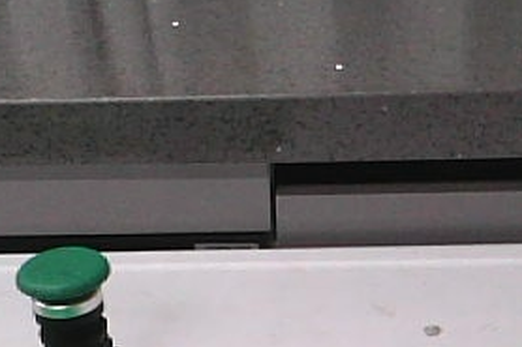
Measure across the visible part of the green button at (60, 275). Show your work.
Real size ≈ 3.7 cm
Opposite edges: (17, 284), (107, 266)
Size in pixels = √((107 - 17)² + (284 - 266)²) = 92 px
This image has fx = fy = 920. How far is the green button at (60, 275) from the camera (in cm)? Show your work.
Depth = focal length × real size / size in pixels = 920 × 3.7 / 92 = 37.0 cm
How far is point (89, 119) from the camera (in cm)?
50.9
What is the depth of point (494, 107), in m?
0.49
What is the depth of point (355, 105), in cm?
49.8
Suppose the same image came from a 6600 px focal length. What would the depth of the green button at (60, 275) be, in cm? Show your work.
Depth = focal length × real size / size in pixels = 6600 × 3.7 / 92 = 265.4 cm
